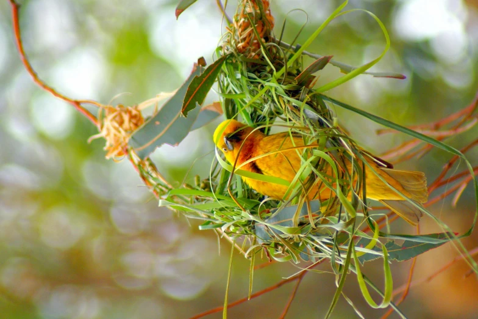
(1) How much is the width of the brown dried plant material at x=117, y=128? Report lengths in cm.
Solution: About 2.8 cm
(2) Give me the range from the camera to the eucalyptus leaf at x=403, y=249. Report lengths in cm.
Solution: About 27.4 cm
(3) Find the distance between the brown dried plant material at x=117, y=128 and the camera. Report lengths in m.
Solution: About 0.370 m
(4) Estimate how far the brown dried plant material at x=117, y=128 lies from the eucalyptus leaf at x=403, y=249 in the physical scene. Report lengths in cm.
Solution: About 21.8 cm
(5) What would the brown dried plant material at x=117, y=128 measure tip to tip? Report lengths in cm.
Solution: About 4.2 cm
